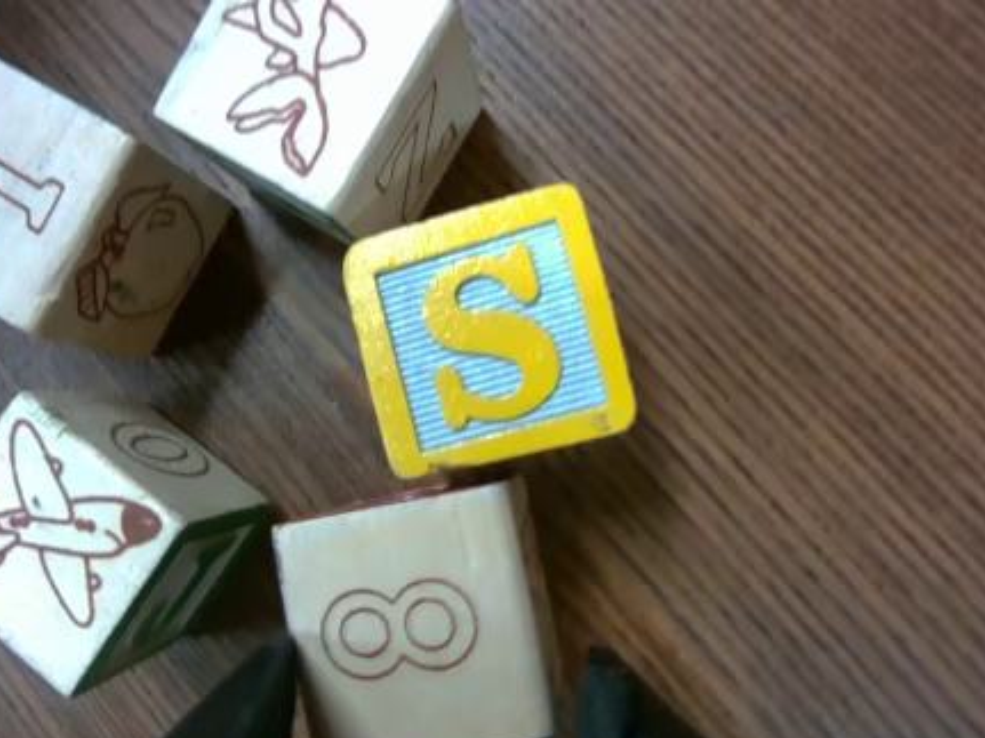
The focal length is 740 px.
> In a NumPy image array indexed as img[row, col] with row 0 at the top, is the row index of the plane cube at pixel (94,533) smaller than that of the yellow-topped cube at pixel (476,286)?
no
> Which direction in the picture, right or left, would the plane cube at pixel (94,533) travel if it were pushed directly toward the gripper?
right
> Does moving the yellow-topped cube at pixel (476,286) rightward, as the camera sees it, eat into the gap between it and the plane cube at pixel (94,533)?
no
